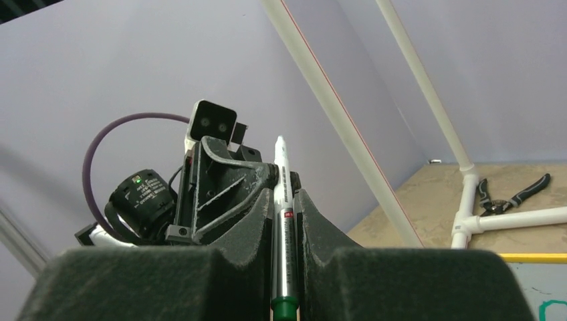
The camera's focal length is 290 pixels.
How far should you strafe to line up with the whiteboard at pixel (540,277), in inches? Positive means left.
-7.4
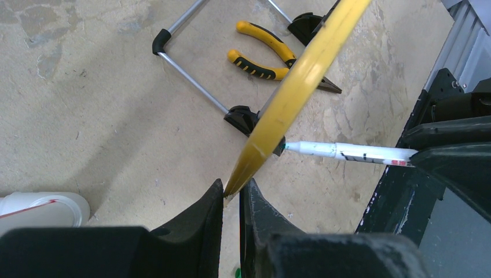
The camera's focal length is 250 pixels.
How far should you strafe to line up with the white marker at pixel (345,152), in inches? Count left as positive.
-2.5
